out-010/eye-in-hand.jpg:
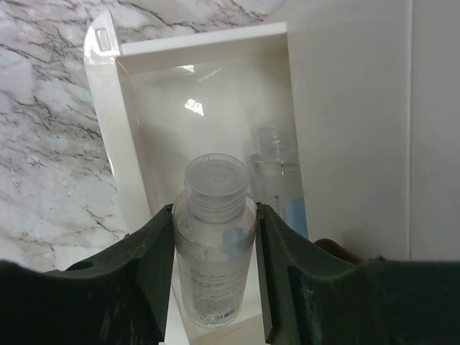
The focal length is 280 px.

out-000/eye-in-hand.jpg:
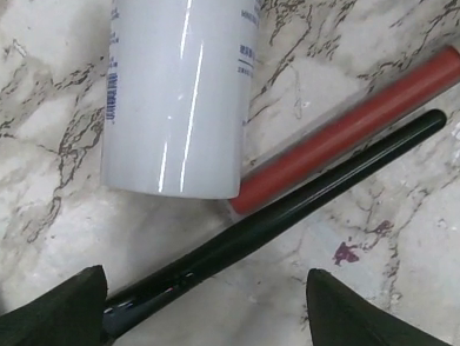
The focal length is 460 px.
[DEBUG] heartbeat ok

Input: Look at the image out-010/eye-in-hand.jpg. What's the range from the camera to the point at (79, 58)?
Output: Approx. 189 millimetres.
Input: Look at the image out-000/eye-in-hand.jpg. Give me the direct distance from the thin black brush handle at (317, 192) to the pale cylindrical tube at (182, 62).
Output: Approx. 68 millimetres.
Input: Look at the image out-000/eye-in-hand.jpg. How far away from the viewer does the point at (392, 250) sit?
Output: Approx. 173 millimetres.
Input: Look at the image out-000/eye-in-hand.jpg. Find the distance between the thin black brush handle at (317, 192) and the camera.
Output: Approx. 164 millimetres.
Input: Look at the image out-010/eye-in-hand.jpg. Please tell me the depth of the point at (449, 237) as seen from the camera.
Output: Approx. 82 millimetres.
